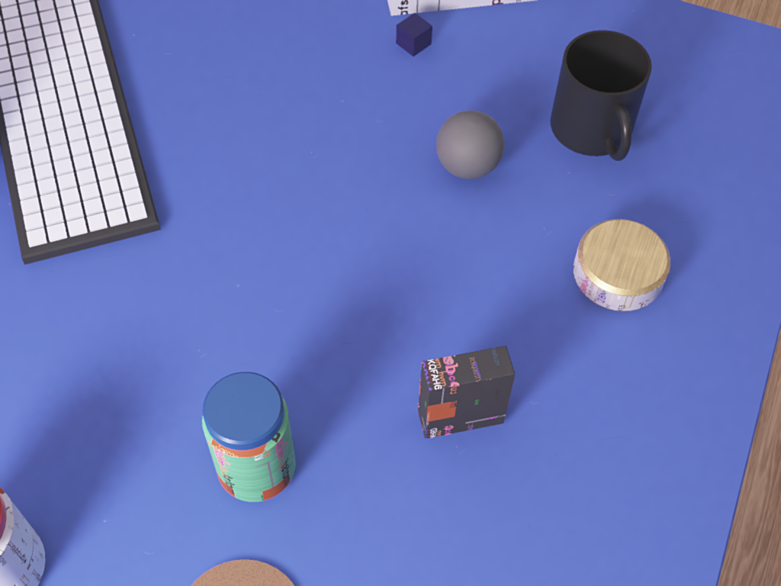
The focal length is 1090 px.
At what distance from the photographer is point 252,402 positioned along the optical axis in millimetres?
824

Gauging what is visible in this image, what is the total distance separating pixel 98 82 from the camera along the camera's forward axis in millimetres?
1125

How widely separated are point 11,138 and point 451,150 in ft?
1.437

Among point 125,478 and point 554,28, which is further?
point 554,28

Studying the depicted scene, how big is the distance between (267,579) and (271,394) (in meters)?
0.156

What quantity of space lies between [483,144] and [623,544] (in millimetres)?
389

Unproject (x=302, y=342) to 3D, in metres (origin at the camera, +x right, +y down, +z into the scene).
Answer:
(-0.080, 0.045, 0.986)

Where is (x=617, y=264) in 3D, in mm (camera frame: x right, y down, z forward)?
(207, -26, 993)

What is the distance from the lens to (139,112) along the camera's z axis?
1.127m

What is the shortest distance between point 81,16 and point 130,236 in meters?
0.295

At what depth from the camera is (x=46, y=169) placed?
1065 mm

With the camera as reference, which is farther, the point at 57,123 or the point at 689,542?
the point at 57,123

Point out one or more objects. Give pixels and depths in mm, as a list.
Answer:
- can (621, 265): 993 mm
- keyboard (67, 132): 1090 mm

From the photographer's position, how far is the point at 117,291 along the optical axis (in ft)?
3.320

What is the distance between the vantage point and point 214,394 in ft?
2.712

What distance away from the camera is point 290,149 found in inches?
43.47

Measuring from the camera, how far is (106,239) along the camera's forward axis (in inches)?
40.65

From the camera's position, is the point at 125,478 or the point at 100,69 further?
the point at 100,69
